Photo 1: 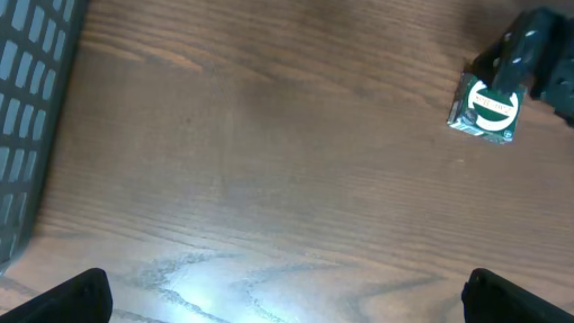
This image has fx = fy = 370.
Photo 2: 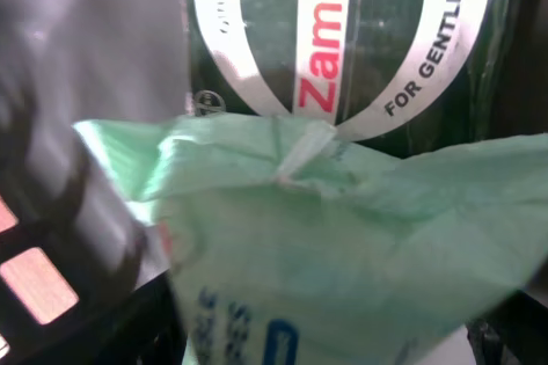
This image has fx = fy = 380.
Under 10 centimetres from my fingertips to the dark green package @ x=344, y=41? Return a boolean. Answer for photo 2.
true
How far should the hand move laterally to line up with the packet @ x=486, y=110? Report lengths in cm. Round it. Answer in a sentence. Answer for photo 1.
To be in line with the packet @ x=486, y=110, the fingertips should slide 21 centimetres right.
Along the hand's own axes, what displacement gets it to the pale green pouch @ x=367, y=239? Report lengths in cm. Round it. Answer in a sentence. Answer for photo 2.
Using the gripper's own axes, the move from the fingertips to the pale green pouch @ x=367, y=239 is 1 centimetre right, 4 centimetres up and 3 centimetres back.
